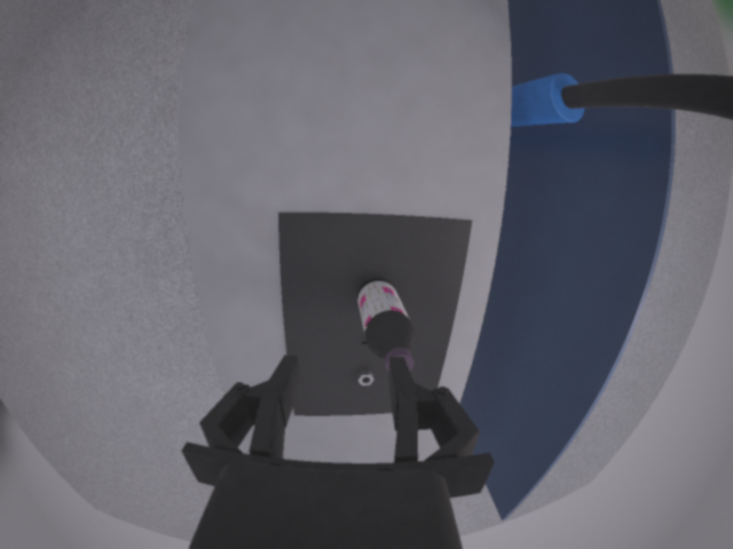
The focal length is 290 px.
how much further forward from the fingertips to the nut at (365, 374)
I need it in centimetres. Approximately 31.5 centimetres.
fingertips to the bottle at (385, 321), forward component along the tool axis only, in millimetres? Approximately 181 millimetres.
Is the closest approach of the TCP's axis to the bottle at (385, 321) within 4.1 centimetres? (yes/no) No.
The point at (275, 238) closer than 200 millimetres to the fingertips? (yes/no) No.
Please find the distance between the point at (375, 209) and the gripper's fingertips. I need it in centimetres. Approximately 30.6 centimetres.
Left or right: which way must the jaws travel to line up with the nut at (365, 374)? Right.
